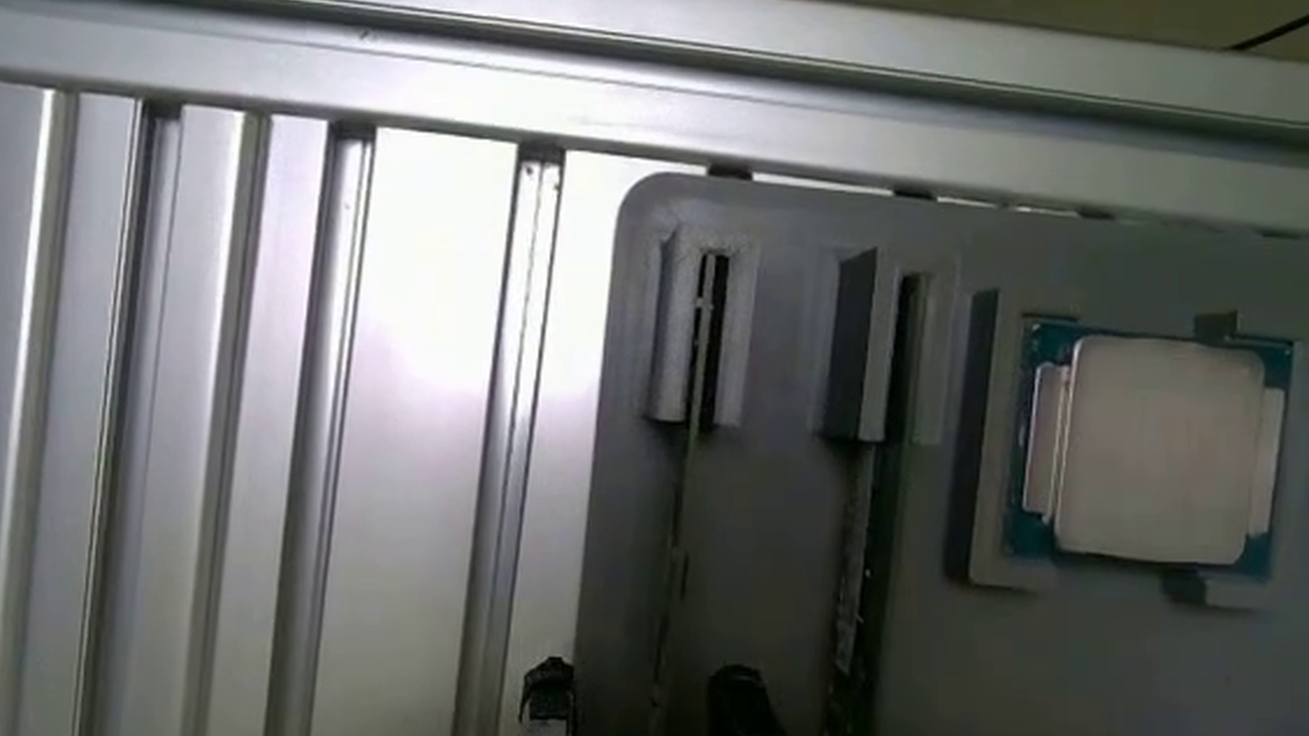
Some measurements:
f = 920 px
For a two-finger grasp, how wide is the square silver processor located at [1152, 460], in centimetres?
4.8 centimetres.
